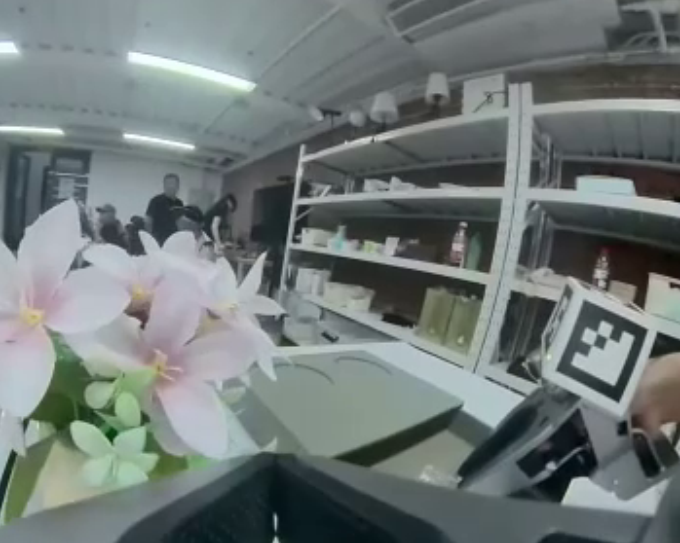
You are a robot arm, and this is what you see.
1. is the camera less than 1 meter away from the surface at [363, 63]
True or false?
false
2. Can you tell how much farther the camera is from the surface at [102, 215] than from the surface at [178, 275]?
2.79 meters
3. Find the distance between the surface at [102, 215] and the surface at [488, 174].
4.02 meters
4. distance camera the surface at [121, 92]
3.07 meters
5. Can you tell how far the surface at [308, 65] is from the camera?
2.86 meters
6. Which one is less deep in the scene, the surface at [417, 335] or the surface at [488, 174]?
the surface at [417, 335]
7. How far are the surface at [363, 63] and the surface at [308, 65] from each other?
0.56 meters
